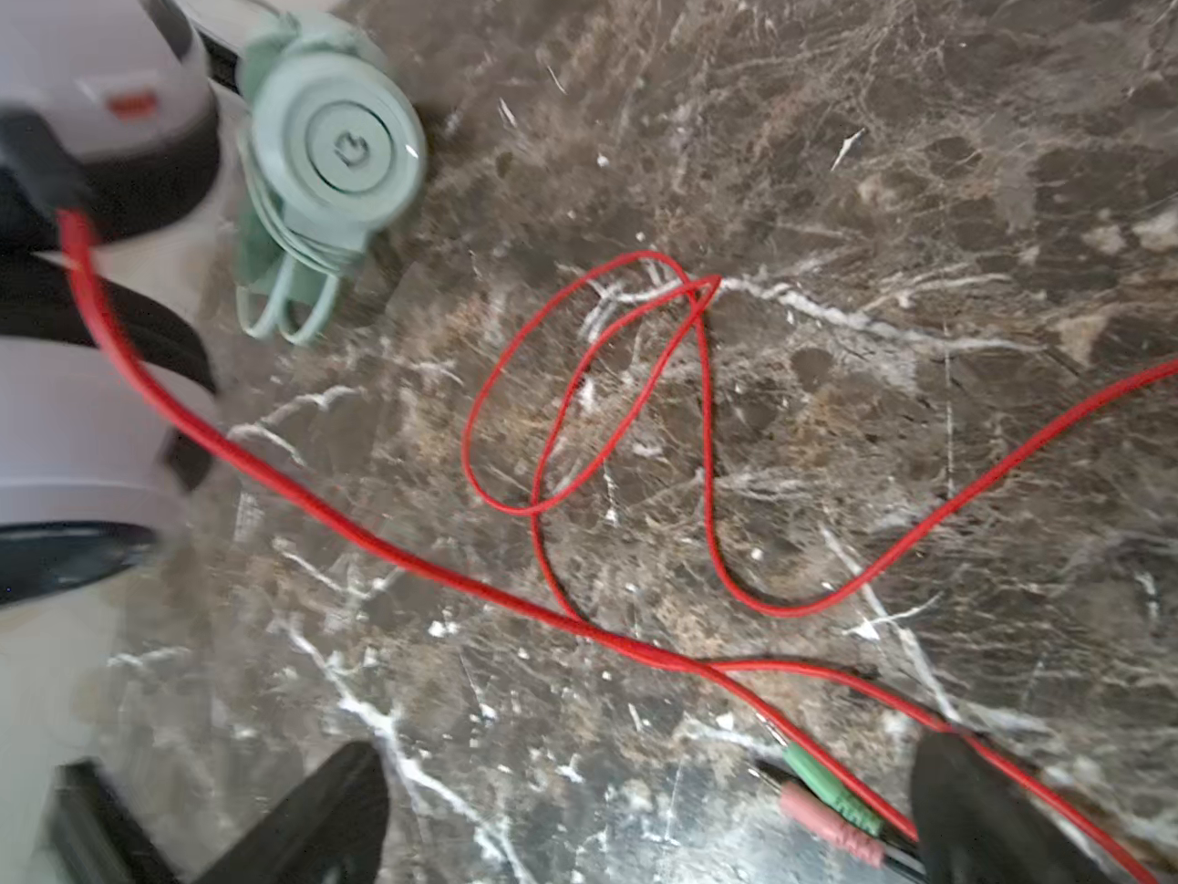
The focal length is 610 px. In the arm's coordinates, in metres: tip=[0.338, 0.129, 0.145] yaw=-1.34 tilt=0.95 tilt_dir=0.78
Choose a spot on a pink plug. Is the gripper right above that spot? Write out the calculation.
Pink plug: at (823, 818)
Where the gripper would land: (889, 690)
Offset right in the picture ≈ -0.024 m
Offset up in the picture ≈ -0.036 m
Picture right, in the arm's axes = (cos(yaw), sin(yaw)) = (cos(-1.34), sin(-1.34)) = (0.229, -0.973)
Picture up, in the arm's axes = (-sin(yaw), cos(yaw)) = (0.973, 0.229)
Move = offset right * picture right + offset up * picture up = -0.024 * (0.229, -0.973) + (-0.036) * (0.973, 0.229) = (-0.041, 0.015) m
New position = tip + move = (0.338, 0.129) + (-0.041, 0.015) = (0.297, 0.144) m
Distance to move = sqrt((-0.041)^2 + 0.015^2) = 0.044 m
Lined up (within 0.02 m)? 0.044 >= 0.02, so no
